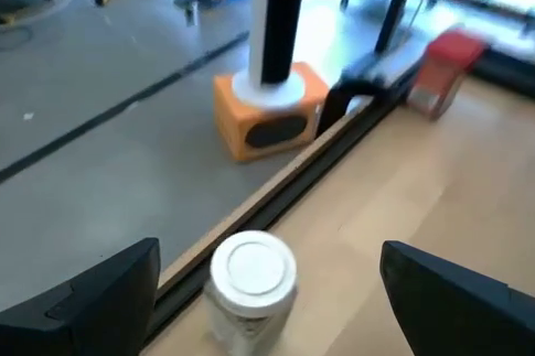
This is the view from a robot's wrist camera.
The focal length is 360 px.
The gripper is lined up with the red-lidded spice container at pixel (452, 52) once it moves 222 millimeters right and 69 millimeters up.
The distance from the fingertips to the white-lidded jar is 74 millimeters.
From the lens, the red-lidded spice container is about 370 millimeters away.
